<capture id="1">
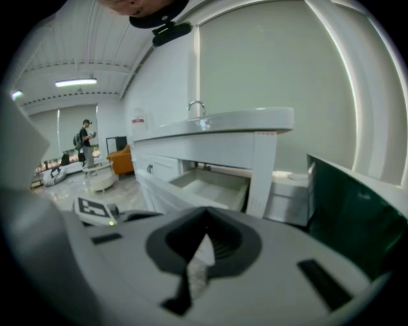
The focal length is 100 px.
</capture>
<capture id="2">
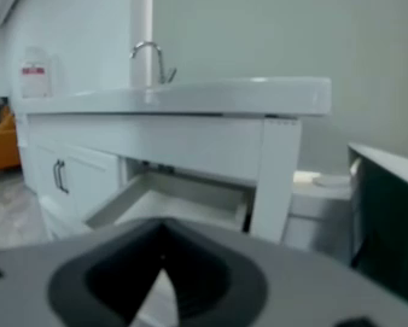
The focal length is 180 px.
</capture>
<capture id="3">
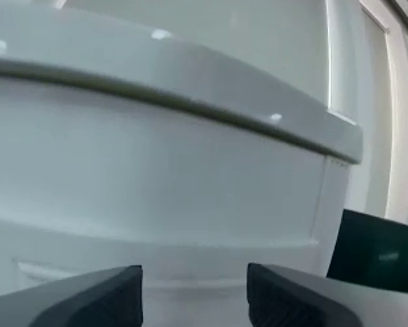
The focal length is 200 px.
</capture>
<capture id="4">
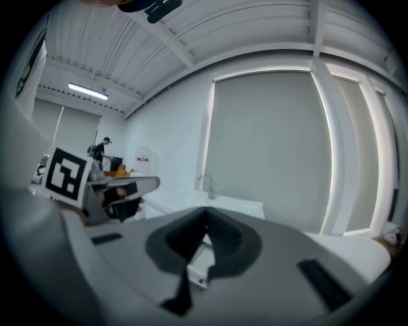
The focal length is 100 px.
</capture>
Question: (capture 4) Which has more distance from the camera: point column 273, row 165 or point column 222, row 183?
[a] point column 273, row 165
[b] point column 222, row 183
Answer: b

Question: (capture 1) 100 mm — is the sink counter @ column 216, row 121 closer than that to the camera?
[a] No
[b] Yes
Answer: a

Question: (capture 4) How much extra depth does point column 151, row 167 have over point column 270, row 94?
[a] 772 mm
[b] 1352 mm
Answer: a

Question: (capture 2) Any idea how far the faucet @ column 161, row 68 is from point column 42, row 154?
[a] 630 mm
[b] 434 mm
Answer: a

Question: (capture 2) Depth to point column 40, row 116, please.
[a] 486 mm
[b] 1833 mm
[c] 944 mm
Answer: a

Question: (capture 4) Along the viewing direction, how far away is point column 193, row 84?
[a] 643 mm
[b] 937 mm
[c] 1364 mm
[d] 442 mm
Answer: c

